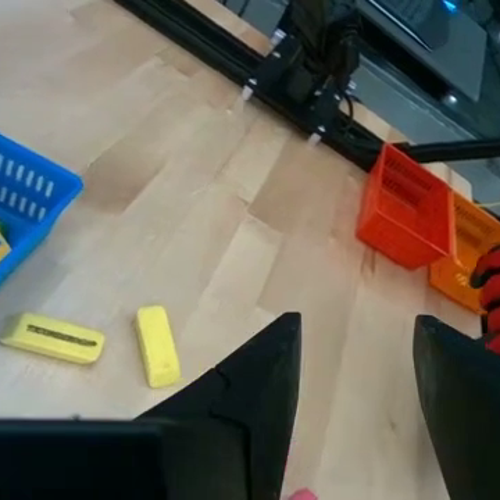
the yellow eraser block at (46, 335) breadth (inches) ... 0.9
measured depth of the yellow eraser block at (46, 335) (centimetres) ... 29.1
